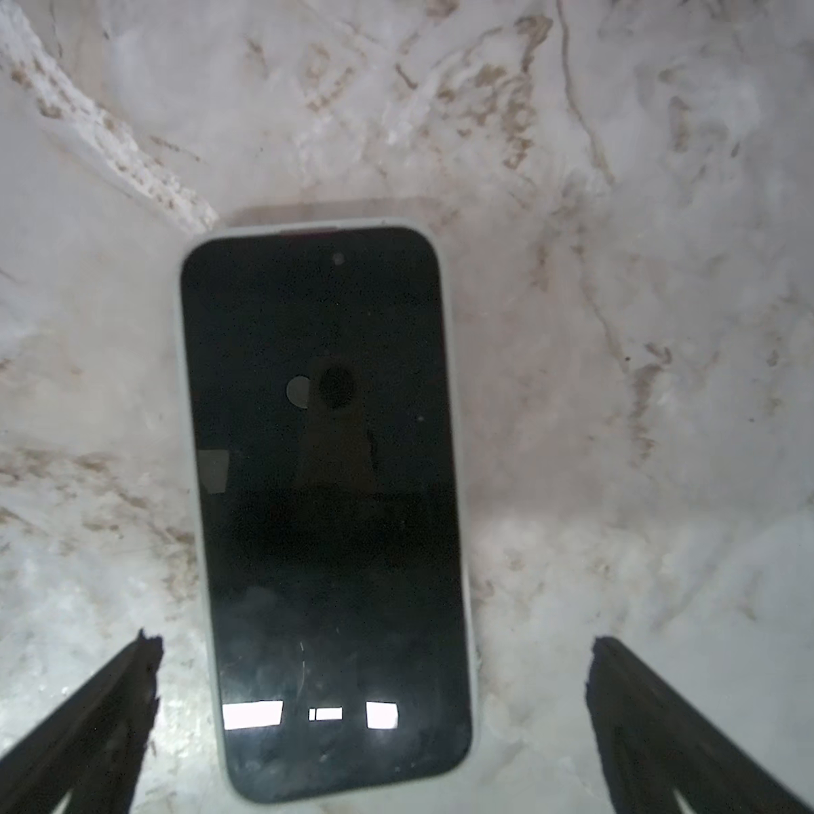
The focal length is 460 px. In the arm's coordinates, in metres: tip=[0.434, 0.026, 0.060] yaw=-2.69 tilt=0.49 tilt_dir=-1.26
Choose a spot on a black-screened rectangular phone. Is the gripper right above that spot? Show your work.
Black-screened rectangular phone: at (325, 494)
Going straight down, the gripper lands at: (361, 595)
Gap right in the picture ≈ -0.010 m
Gap up in the picture ≈ 0.027 m
Picture right, in the arm's axes = (cos(yaw), sin(yaw)) = (cos(-2.69), sin(-2.69)) = (-0.900, -0.436)
Picture up, in the arm's axes = (-sin(yaw), cos(yaw)) = (0.436, -0.900)
Move = gap right × picture right + gap up × picture up = -0.010 × (-0.900, -0.436) + 0.027 × (0.436, -0.900) = (0.021, -0.020) m
New position = tip + move = (0.434, 0.026) + (0.021, -0.020) = (0.455, 0.006) m
Distance to move = √(0.021² + (-0.020)²) = 0.029 m
Lined up (within 0.02 m)? 0.029 ≥ 0.02, so no
